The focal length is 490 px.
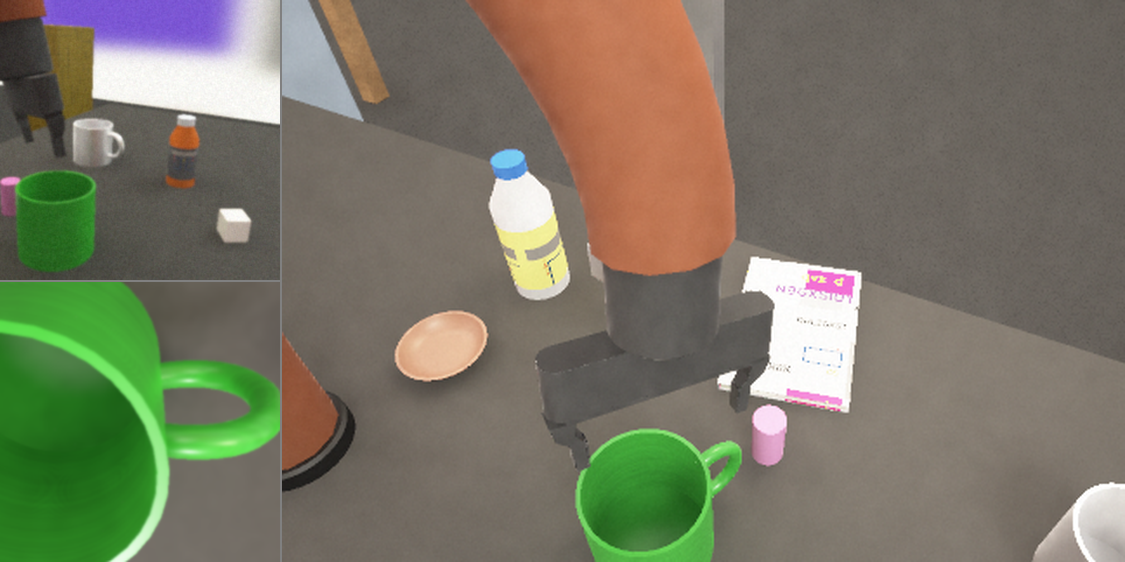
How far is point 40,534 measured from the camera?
17.5 cm

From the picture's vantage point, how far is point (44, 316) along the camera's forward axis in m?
0.121

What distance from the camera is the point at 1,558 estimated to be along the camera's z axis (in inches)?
6.38

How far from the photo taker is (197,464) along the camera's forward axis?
23.3 cm

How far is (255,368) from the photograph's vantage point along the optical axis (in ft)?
0.689

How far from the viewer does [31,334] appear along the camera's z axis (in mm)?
114

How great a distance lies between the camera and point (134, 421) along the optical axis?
0.700 ft
